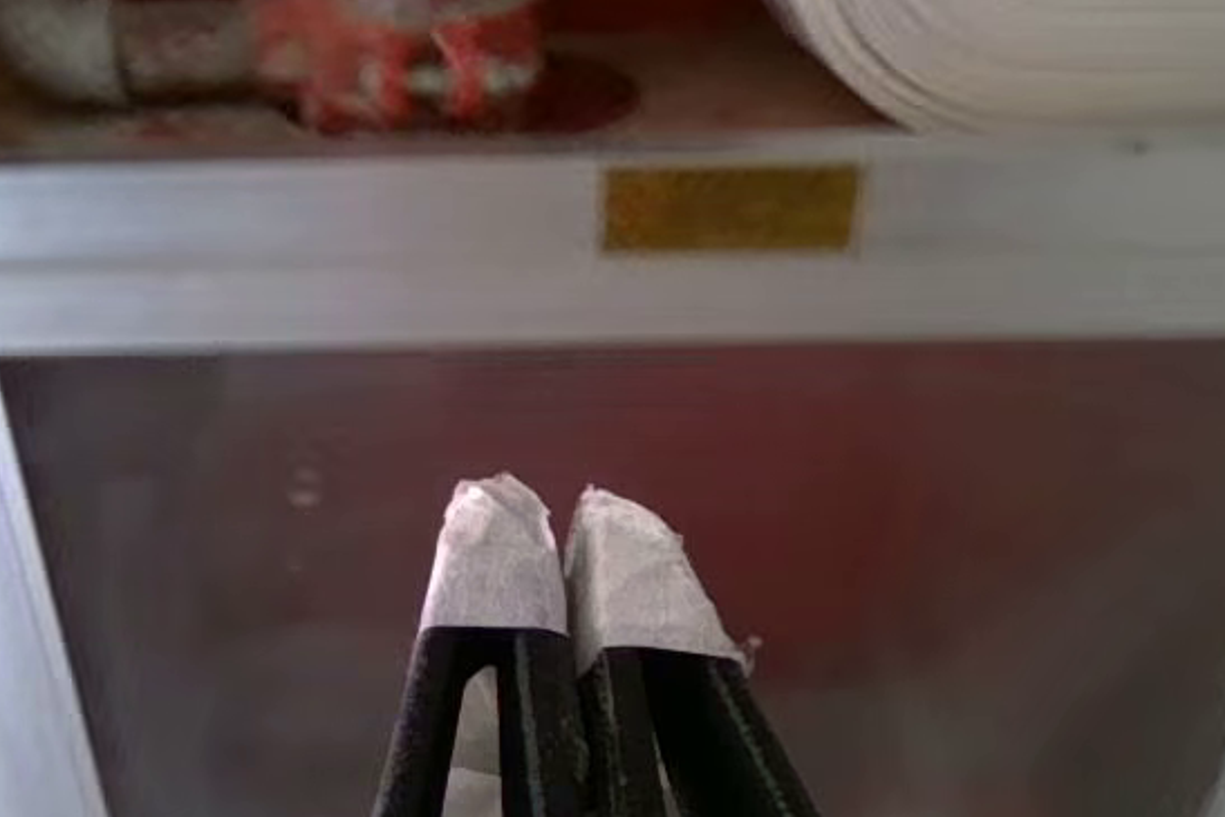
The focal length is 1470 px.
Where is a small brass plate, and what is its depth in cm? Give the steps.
Location: (726, 209)
Opposite edges: (596, 210), (860, 206)
Size in the image = sqrt((860 - 596)**2 + (210 - 206)**2) = 264 px
Actual size ~ 9.2 cm
Distance from the camera = focal length * actual size / size in the image = 1470 * 9.2 / 264 = 51.2 cm
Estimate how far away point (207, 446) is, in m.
0.59
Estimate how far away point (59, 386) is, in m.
0.57
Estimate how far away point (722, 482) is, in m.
0.59
